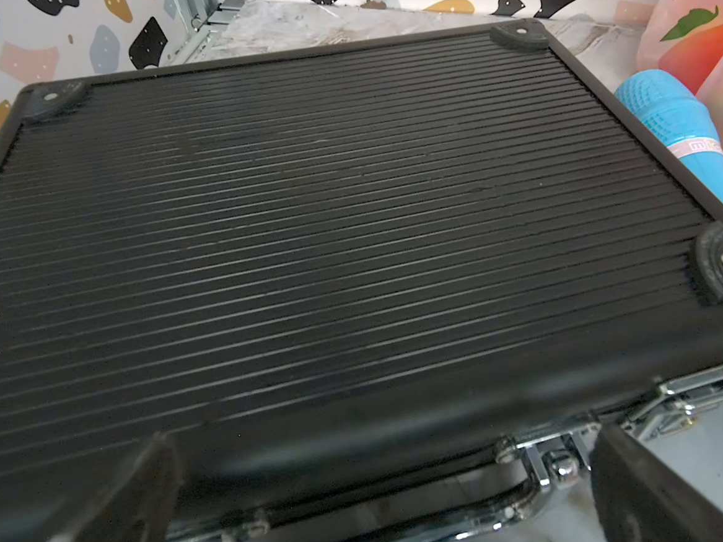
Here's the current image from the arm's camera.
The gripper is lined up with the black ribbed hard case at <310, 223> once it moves three centimetres left and one centimetre up.
